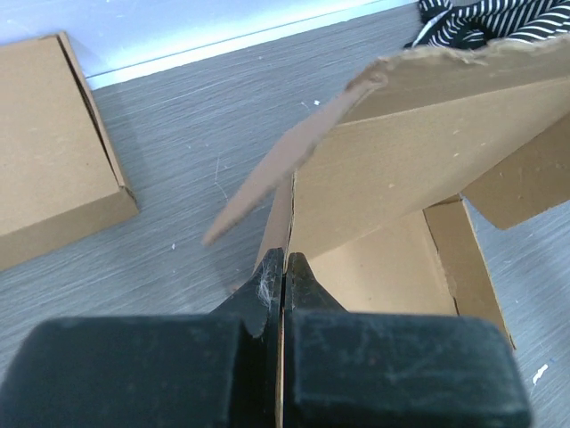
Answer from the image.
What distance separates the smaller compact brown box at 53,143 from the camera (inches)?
12.8

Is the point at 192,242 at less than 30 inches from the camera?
Yes.

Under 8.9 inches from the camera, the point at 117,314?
No.

